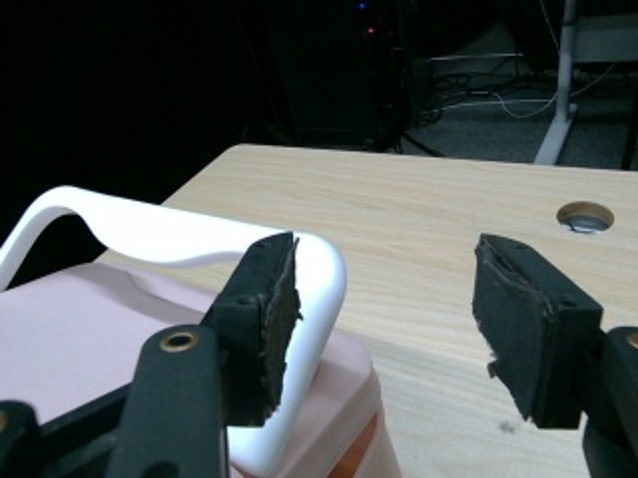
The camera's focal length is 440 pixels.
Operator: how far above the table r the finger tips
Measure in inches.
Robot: 8.9 inches
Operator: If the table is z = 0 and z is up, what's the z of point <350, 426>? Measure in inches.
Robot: 5.6 inches
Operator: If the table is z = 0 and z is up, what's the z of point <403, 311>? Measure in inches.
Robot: 0.0 inches
